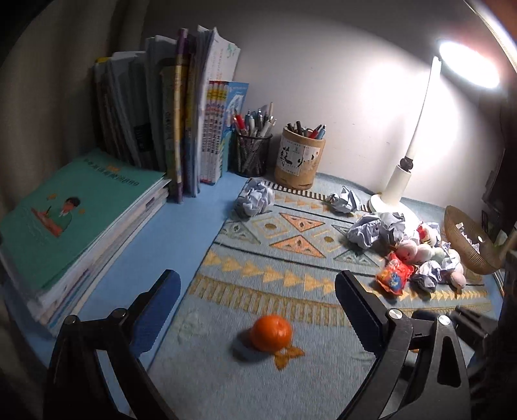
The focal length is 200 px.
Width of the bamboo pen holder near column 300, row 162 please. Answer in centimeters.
8.9 cm

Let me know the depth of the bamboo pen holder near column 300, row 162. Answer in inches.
15.4 in

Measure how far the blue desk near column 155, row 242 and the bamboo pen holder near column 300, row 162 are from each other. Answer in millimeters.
308 mm

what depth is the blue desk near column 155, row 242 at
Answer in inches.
10.1 in

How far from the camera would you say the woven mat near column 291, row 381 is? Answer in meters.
0.138 m

